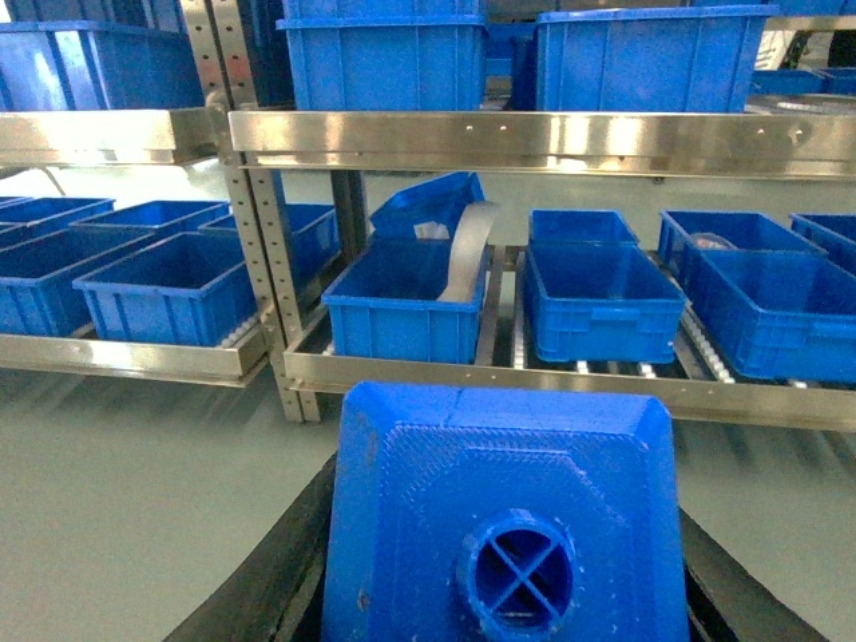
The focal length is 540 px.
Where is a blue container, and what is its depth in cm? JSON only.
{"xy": [506, 515], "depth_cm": 6.5}
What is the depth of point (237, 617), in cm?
5.8
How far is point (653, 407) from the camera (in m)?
0.069
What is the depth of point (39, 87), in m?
1.046
